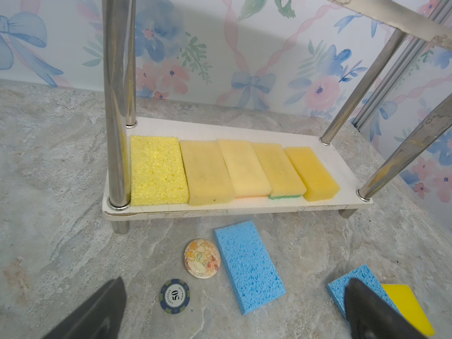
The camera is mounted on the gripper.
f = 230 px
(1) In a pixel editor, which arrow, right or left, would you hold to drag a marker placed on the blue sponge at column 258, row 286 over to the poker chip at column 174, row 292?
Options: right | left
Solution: left
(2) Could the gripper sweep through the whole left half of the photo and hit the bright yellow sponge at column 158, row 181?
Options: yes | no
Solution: yes
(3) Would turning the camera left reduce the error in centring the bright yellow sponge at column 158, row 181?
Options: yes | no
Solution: yes
